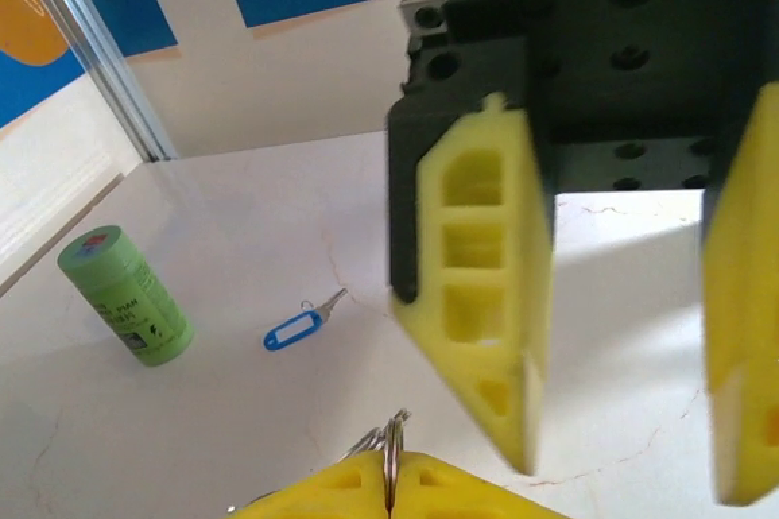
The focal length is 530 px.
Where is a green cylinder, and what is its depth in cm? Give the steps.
Pixel: (127, 297)
Endpoints: (80, 236), (178, 354)
Span in the image = sqrt((178 - 80)**2 + (354 - 236)**2) = 153 px
True span ~ 11.5 cm
Distance from the camera = focal length * true span / span in the image = 530 * 11.5 / 153 = 39.8 cm
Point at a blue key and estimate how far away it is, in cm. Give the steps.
Pixel: (297, 329)
Endpoints: (264, 347), (333, 307)
Span in the image = sqrt((333 - 264)**2 + (347 - 307)**2) = 80 px
True span ~ 6.1 cm
Distance from the camera = focal length * true span / span in the image = 530 * 6.1 / 80 = 40.4 cm
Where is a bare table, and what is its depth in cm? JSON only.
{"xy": [155, 475], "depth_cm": 34.6}
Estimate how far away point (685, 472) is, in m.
0.259
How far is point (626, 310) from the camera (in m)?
0.343
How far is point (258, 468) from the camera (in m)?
0.328
